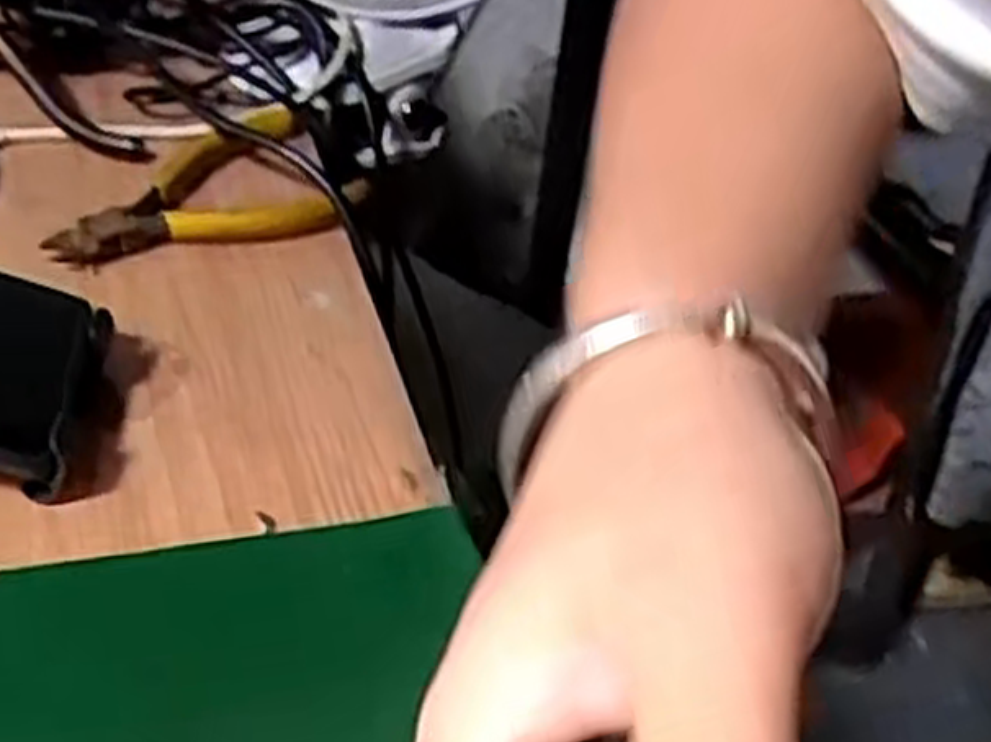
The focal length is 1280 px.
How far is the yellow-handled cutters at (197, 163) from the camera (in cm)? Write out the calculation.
Endpoints: (41, 244), (299, 132)
Physical size ~ 10.7 cm
Size in pixels = sqrt((299 - 41)**2 + (244 - 132)**2) = 281 px
Distance = focal length * physical size / size in pixels = 1280 * 10.7 / 281 = 48.7 cm
